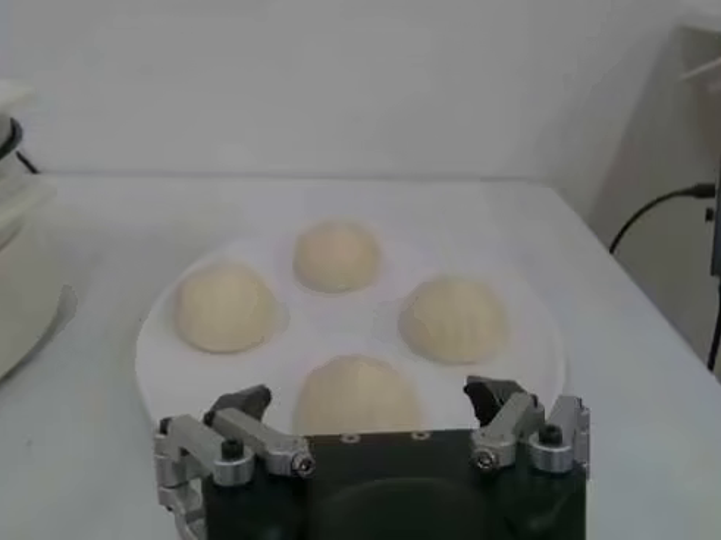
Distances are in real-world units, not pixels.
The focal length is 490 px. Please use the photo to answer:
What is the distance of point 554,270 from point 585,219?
0.792 feet

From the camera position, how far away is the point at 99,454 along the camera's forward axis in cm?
29.3

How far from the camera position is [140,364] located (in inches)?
13.20

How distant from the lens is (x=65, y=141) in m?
0.64

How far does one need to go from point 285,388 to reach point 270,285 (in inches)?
5.27

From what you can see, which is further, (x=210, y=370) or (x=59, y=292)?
(x=59, y=292)

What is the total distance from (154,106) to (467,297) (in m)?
0.48

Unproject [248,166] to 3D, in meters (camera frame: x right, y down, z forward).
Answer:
(-0.153, -0.141, 0.659)

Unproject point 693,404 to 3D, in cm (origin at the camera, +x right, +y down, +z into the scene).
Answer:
(24.3, 9.8, 35.6)

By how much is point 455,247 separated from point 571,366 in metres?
0.20

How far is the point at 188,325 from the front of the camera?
376mm

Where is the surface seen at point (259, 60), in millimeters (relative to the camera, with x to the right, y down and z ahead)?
(-122, -251, 581)

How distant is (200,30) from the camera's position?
0.56 metres

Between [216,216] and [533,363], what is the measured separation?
399mm

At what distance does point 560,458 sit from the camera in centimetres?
14.3

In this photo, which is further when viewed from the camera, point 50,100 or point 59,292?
point 50,100

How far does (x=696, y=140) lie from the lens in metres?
0.63

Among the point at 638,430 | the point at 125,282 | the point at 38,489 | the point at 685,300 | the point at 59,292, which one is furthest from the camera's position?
the point at 685,300

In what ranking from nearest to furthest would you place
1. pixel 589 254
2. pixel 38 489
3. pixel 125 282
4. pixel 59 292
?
pixel 38 489 < pixel 59 292 < pixel 125 282 < pixel 589 254

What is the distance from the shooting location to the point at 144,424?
1.029ft

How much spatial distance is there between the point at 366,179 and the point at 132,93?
12.62 inches

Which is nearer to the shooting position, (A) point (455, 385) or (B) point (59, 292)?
(A) point (455, 385)

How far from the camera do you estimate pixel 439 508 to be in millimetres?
123
